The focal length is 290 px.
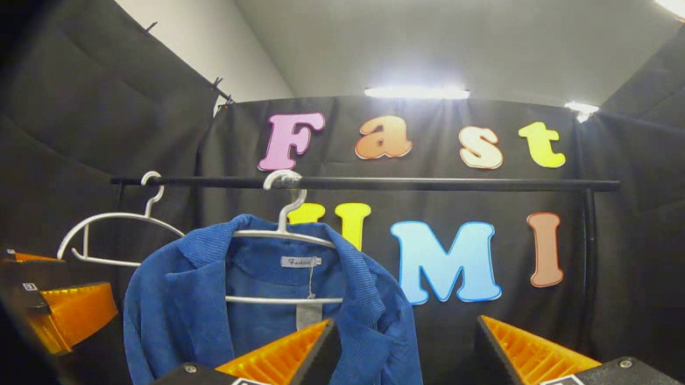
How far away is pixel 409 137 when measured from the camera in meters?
1.08

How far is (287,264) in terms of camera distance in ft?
1.20

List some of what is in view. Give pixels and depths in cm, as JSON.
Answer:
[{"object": "black rail", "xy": [371, 183], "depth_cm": 33.9}]

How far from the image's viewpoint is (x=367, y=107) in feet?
3.93

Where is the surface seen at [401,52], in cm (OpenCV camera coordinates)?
(45.8, -142.2, 219.0)

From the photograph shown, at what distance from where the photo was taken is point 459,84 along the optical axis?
242.8cm

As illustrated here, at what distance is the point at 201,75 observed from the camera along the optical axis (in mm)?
1210

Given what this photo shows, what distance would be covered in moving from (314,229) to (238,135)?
1.02 meters

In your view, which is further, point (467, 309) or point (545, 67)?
point (545, 67)

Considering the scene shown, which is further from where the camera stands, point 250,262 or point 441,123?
point 441,123

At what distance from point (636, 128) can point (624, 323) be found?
2.479ft

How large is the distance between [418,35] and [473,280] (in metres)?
2.16

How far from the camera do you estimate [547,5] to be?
1.16 metres

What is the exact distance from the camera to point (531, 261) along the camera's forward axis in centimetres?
73.2

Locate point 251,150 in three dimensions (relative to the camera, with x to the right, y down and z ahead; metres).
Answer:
(-0.407, -0.207, 1.185)

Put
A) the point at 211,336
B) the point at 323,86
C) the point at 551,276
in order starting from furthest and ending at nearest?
the point at 323,86 → the point at 551,276 → the point at 211,336

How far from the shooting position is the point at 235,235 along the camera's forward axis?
1.047ft

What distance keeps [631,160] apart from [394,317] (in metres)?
0.95
